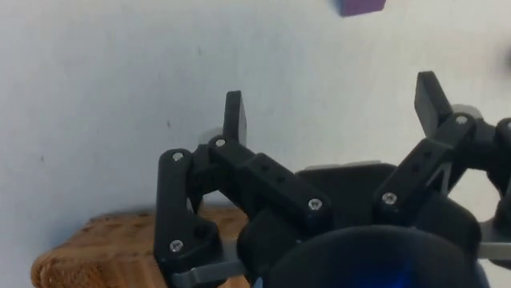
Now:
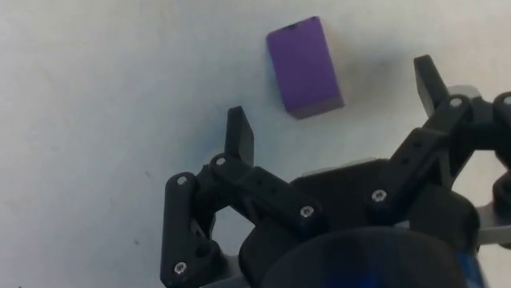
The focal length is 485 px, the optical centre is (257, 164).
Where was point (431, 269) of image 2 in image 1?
on the gripper
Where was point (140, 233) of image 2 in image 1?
[174, 115]
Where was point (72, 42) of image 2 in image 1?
out of view
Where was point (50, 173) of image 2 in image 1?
[113, 36]
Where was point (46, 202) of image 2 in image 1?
[99, 67]
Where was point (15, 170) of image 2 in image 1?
[82, 27]
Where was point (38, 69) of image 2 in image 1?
out of view
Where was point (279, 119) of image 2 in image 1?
[325, 16]
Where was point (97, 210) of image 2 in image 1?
[143, 83]
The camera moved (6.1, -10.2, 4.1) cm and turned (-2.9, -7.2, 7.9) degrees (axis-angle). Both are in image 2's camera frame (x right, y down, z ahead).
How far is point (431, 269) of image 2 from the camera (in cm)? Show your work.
Match in image 1: it moves with the camera, so can't triangulate
Estimated depth ~ 10.9 cm
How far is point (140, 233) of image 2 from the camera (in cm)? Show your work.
Match in image 1: (174, 115)
Lens distortion: small
With the camera's turn undone = (174, 115) rotated by (2.9, 7.2, -7.9) degrees = (228, 99)
Shift in y = 99 - 233 = -134 px
Pixels from centre = 99 - 164 = -65 px
Depth = (focal length * move down - pixels from centre * move ahead) / shift = (485 * (-10.2) - (-65) * 4.1) / (-134) = (-4947 - (-266.5)) / (-134) = -4680.5 / (-134) = 34.9 cm
